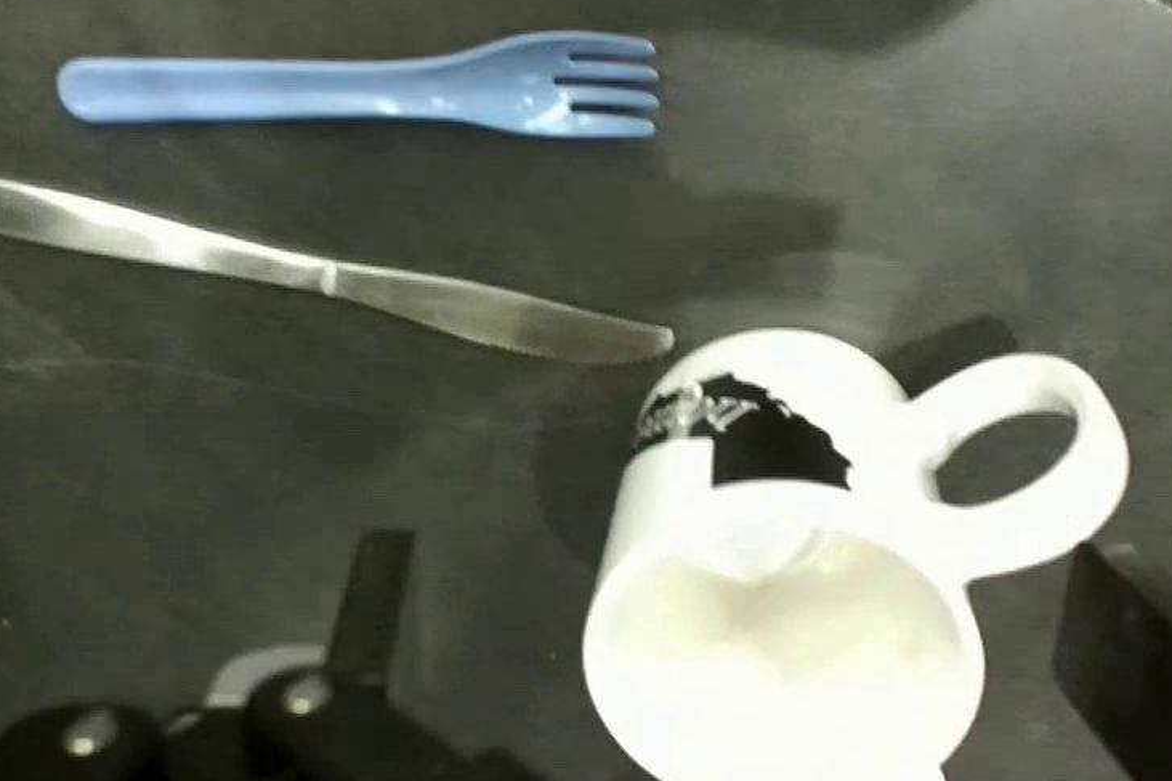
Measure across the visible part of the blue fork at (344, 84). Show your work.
Actual size ~ 16.9 cm
Edge pixels: (58, 84), (646, 84)
Apparent size = 646 - 58 = 588 px
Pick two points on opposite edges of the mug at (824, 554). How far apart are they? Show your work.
Actual size ~ 9.0 cm
Edge pixels: (628, 465), (975, 623)
Apparent size = sqrt((975 - 628)**2 + (623 - 465)**2) = 381 px
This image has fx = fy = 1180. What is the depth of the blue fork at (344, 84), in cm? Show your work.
Depth = focal length * actual size / apparent size = 1180 * 16.9 / 588 = 33.9 cm
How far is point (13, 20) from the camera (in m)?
0.335
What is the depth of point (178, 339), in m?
0.374
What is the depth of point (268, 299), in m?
0.361
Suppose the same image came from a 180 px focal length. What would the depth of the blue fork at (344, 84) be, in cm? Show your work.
Depth = focal length * actual size / apparent size = 180 * 16.9 / 588 = 5.2 cm
